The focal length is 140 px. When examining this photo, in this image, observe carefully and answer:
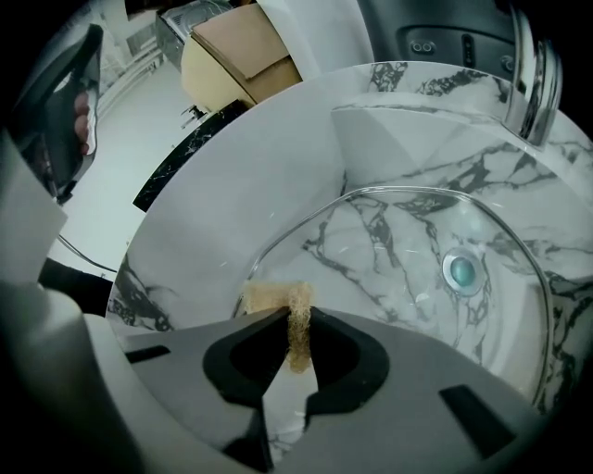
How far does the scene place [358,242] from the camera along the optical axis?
0.17m

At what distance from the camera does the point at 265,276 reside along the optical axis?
178 millimetres

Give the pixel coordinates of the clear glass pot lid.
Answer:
(389, 242)

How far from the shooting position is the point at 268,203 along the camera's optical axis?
0.446ft

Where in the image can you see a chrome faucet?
(528, 75)

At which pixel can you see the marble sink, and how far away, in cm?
(279, 168), 12.5 cm

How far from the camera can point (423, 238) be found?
139 millimetres

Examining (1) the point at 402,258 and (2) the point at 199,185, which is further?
(1) the point at 402,258

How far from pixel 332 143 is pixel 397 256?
0.513 feet

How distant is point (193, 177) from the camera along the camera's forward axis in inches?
3.18

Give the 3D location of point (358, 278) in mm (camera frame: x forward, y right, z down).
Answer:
(152, 69, 46)

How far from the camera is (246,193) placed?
116 millimetres

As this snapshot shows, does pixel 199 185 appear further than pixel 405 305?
No

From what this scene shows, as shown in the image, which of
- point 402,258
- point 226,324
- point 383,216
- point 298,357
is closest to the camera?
point 226,324

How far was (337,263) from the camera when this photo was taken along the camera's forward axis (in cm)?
17.1

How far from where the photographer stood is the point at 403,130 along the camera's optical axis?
9.0 cm

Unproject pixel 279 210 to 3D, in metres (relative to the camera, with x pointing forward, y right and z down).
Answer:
(0.150, -0.021, -0.030)

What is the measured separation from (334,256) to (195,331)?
0.523 ft

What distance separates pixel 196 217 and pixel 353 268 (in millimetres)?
167

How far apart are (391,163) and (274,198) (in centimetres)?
13.6
